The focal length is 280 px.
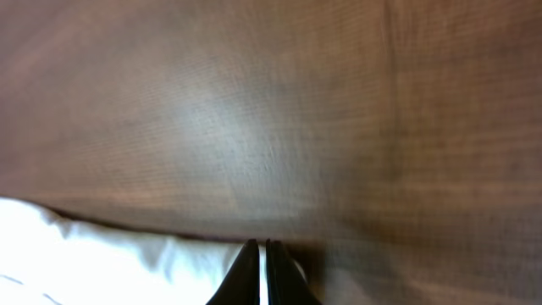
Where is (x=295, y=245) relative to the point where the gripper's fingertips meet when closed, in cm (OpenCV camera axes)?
(1.2, 0.6, 2.4)

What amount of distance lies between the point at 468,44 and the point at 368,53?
0.098 feet

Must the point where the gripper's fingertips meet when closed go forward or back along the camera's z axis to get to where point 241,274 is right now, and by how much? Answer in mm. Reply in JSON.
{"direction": "back", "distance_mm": 28}

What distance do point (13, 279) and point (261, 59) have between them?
354 mm

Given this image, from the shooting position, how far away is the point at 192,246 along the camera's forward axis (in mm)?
148

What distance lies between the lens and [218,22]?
13.4 centimetres

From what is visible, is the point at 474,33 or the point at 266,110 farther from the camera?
the point at 266,110

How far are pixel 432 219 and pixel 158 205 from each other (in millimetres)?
141

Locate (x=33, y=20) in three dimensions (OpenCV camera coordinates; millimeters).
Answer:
(-206, -115, 238)

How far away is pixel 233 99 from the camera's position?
13.2cm

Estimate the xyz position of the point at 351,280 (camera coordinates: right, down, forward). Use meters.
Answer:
(0.033, 0.050, 0.107)

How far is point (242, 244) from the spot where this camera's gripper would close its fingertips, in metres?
0.04

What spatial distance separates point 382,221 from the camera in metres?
0.10

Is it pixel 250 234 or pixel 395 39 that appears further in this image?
pixel 250 234

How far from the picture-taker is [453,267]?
0.09 metres

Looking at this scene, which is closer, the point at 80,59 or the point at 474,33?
the point at 474,33

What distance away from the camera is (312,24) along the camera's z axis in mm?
110

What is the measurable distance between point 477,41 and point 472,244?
0.06 m

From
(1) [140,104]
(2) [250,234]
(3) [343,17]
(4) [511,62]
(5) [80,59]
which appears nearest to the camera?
(4) [511,62]

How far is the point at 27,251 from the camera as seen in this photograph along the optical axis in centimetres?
26.1

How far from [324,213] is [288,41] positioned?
0.239 ft

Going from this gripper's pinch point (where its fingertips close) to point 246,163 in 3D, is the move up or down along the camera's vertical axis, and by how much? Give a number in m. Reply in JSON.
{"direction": "up", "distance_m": 0.029}

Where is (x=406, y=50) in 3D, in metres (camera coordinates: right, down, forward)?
(0.047, -0.035, 0.094)

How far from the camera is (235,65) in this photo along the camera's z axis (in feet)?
0.43

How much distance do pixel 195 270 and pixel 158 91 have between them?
0.10m

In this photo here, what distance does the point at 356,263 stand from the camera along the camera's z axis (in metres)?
0.11

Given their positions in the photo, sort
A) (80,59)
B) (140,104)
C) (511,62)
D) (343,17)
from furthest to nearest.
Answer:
(80,59) → (140,104) → (343,17) → (511,62)
